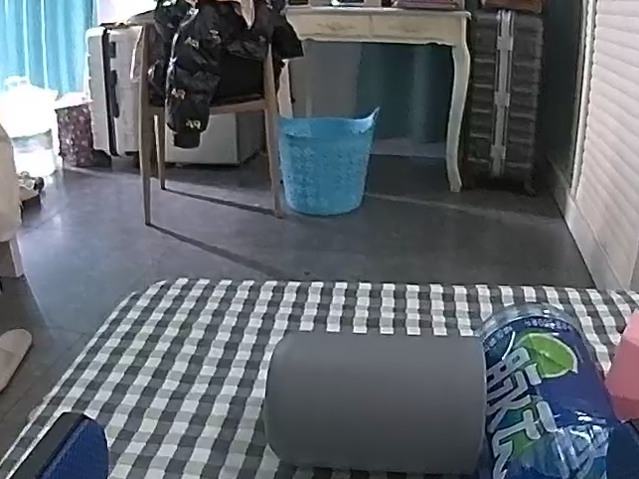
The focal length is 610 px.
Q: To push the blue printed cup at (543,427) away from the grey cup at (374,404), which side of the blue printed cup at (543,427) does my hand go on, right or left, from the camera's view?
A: Left.
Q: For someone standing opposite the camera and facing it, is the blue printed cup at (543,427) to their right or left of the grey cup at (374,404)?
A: Left.
